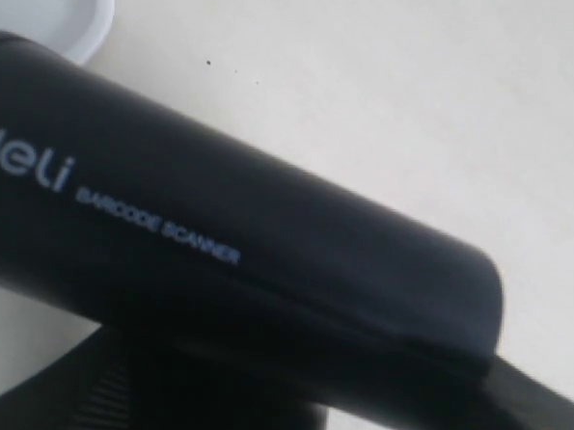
What's the distance to the scanner at pixel (213, 235) from the camera position, in mm? A rough figure will do. If something is missing from the image, reply "null".
73 millimetres
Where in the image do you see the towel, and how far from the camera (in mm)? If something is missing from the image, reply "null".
null
